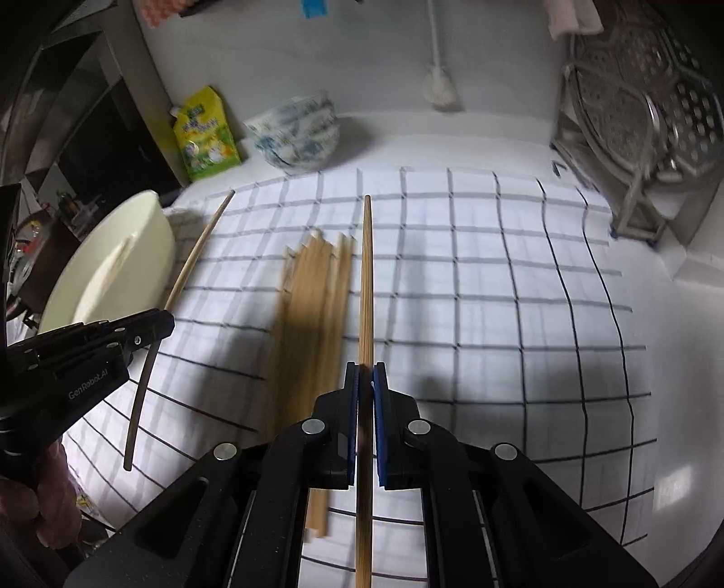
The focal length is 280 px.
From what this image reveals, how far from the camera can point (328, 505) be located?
0.446ft

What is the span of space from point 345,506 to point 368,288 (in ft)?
0.427

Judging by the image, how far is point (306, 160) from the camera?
315mm

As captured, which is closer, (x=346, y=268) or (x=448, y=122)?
(x=346, y=268)

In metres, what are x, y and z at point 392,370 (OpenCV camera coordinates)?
(0.019, 0.040, 0.179)

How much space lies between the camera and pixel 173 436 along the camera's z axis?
172 millimetres

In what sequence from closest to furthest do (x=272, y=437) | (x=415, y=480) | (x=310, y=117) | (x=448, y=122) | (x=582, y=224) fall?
(x=415, y=480), (x=272, y=437), (x=582, y=224), (x=310, y=117), (x=448, y=122)

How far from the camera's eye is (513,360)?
0.542 feet

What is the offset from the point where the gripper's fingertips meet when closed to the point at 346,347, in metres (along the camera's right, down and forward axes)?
(-0.013, -0.009, 0.064)

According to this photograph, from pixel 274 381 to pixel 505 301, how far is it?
0.586 ft

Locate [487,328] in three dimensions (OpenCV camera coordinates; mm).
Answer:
(87, 14, 182)

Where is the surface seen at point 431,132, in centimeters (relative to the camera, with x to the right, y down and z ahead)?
(10.6, -27.2, 36.0)

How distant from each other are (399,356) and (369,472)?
3.88 inches

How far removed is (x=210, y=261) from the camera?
27.6 cm

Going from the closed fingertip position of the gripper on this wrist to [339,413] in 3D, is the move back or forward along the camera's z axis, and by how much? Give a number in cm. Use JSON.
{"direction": "back", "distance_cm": 4.5}

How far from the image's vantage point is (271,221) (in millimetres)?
290

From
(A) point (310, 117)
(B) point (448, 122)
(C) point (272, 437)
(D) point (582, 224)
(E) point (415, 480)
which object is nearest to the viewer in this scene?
(E) point (415, 480)

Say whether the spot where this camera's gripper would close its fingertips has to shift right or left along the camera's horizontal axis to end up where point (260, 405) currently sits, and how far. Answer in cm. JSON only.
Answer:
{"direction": "left", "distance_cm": 7.3}

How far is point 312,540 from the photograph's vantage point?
0.405 ft

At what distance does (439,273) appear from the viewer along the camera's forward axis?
215 mm

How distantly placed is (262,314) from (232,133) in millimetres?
407

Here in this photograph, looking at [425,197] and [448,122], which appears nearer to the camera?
[425,197]

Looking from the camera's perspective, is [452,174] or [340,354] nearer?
[340,354]

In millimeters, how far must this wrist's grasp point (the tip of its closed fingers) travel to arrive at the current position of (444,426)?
64

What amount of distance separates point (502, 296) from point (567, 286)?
0.063 meters

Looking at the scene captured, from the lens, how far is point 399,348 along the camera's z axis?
0.187 meters

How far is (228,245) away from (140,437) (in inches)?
8.90
